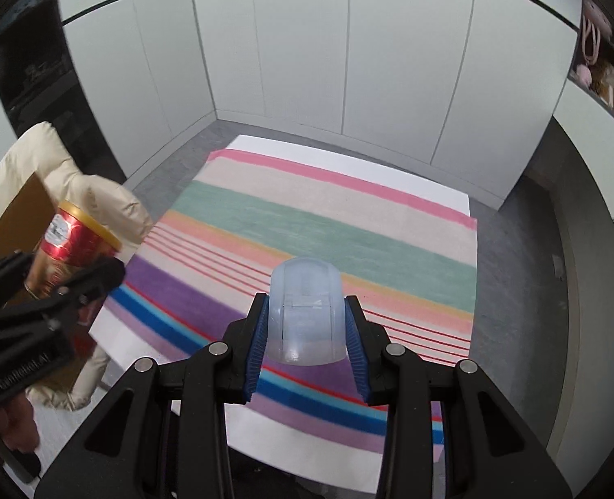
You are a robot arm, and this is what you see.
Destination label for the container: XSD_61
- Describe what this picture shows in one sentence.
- A black gripper with blue pads holds a translucent plastic container over a table with a striped multicoloured cloth, while another gripper at the left holds a red and gold can, with white cabinets behind.
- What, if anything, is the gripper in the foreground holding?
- It is holding a translucent, pale plastic container between its two fingers.
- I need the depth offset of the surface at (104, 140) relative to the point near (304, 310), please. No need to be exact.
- 24 inches
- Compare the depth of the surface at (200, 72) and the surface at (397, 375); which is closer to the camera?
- the surface at (397, 375)
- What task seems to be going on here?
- Items seem to be getting picked up and moved around at a table using hand-held grippers.
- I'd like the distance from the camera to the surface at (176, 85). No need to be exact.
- 36 inches
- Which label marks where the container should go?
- The container should go to XSD_61.
